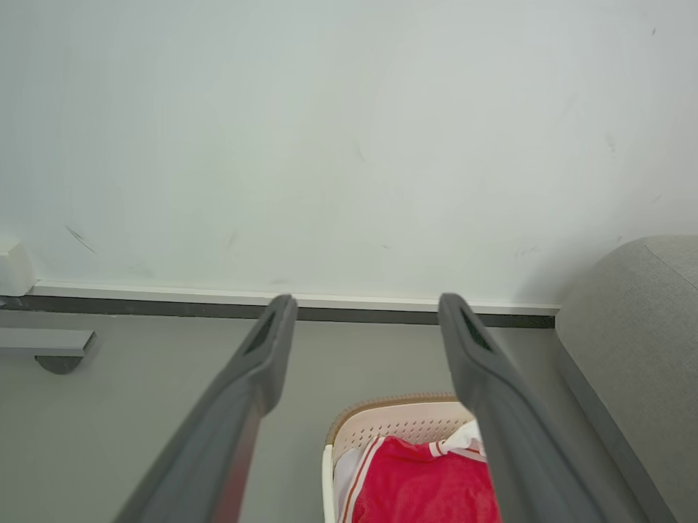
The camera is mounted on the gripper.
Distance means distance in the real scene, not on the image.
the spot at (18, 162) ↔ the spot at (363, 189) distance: 55.1 centimetres
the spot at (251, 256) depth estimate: 68.7 centimetres
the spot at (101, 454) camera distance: 50.9 centimetres
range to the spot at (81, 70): 49.4 centimetres
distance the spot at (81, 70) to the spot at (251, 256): 36.9 centimetres
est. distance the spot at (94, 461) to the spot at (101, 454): 1.2 centimetres
